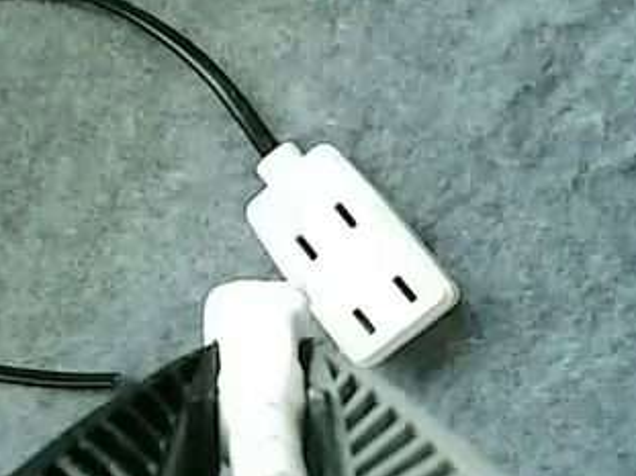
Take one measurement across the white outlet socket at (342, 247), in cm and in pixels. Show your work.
Actual size ≈ 5.5 cm
Opposite edges: (270, 158), (414, 336)
Apparent size = √((414 - 270)² + (336 - 158)²) = 229 px
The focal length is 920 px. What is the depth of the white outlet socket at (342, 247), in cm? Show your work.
Depth = focal length × actual size / apparent size = 920 × 5.5 / 229 = 22.1 cm
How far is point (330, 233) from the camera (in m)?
0.213
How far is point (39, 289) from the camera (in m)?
0.262
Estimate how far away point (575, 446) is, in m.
0.216
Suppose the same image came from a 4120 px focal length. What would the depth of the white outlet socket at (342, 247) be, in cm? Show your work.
Depth = focal length × actual size / apparent size = 4120 × 5.5 / 229 = 99.0 cm
